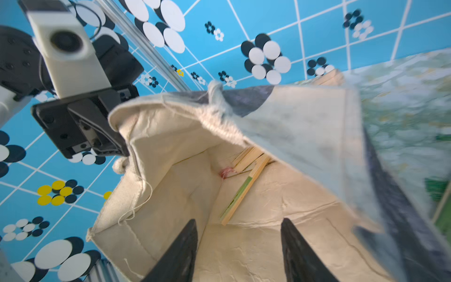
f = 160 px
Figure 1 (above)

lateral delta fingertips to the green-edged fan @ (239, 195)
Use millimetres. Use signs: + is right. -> 15
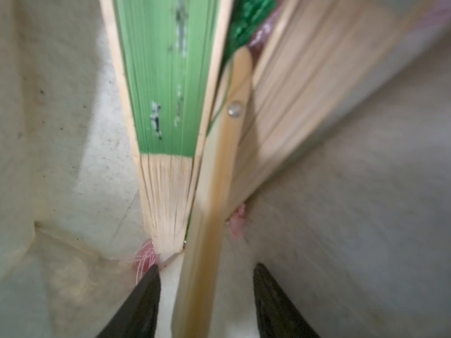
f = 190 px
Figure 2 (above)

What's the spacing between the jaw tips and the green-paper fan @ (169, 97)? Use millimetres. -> 80
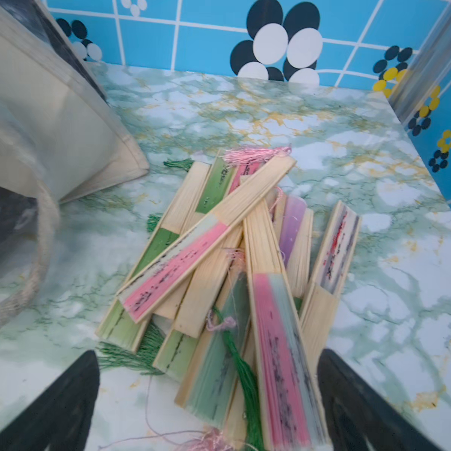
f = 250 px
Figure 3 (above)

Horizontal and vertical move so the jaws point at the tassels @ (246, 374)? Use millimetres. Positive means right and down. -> 32, 80
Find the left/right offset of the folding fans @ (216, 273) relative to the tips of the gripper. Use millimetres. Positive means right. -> 14
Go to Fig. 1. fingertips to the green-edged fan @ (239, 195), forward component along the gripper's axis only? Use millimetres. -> 216
